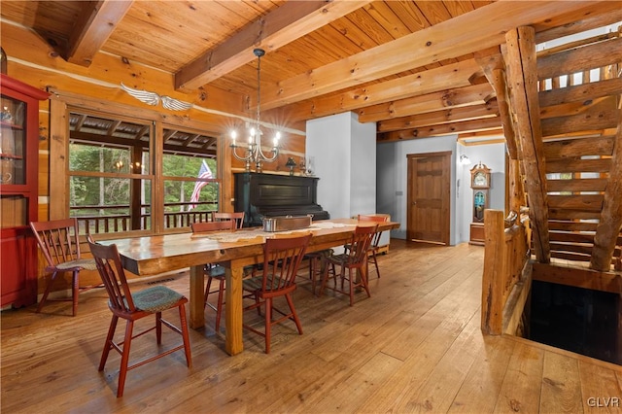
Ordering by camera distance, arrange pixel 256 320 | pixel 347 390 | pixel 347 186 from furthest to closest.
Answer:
1. pixel 347 186
2. pixel 256 320
3. pixel 347 390

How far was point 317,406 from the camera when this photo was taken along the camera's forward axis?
160cm

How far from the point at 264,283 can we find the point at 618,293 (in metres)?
4.71

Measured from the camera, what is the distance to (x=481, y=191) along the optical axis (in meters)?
6.81

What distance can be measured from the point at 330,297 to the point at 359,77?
254cm

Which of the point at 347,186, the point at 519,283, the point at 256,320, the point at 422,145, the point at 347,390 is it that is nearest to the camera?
the point at 347,390

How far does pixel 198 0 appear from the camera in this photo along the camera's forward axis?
2438 mm

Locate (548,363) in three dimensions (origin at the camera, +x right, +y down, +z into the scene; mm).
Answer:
(1622, 1071, 2002)

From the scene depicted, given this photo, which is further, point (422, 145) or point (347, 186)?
point (422, 145)

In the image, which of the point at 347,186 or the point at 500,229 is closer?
the point at 500,229

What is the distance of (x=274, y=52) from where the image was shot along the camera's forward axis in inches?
134

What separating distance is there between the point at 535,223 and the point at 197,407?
4.30 meters

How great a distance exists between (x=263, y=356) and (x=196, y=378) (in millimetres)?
458

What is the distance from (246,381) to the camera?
1.81 metres

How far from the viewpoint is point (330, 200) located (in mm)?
5418

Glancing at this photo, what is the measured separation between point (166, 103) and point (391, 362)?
4003mm

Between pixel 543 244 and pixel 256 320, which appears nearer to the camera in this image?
pixel 256 320

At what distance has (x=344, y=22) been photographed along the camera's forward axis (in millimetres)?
2766

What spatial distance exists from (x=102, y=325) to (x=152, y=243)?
3.53 ft

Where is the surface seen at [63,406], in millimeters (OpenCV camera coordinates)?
(-1338, 1081, 1587)

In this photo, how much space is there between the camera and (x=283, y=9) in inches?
97.9

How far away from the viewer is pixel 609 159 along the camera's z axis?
2859 mm

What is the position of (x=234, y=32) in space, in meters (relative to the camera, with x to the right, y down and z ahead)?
(-0.77, -1.75, 2.94)
